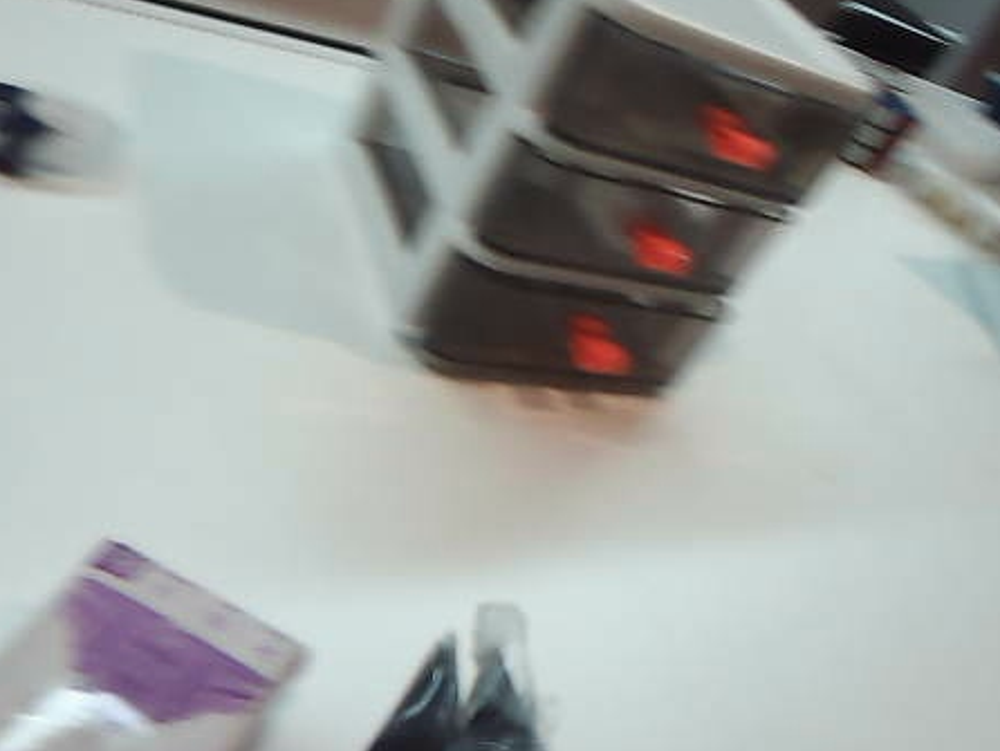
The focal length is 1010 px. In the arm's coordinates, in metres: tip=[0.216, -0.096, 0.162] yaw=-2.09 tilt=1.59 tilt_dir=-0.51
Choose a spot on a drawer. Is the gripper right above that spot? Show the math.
Drawer: at (584, 207)
Going straight down, the gripper lands: below the picture
Gap right in the picture ≈ 0.040 m
Gap up in the picture ≈ 0.271 m
Picture right, in the arm's axes = (cos(yaw), sin(yaw)) = (cos(-2.09), sin(-2.09)) = (-0.496, -0.868)
Picture up, in the arm's axes = (-sin(yaw), cos(yaw)) = (0.868, -0.496)
Move = gap right × picture right + gap up × picture up = 0.040 × (-0.496, -0.868) + 0.271 × (0.868, -0.496) = (0.215, -0.169) m
Target = tip + move = (0.216, -0.096) + (0.215, -0.169) = (0.431, -0.265) m
Distance to move = √(0.215² + (-0.169)²) = 0.273 m
Lined up (within 0.02 m)? 0.273 ≥ 0.02, so no
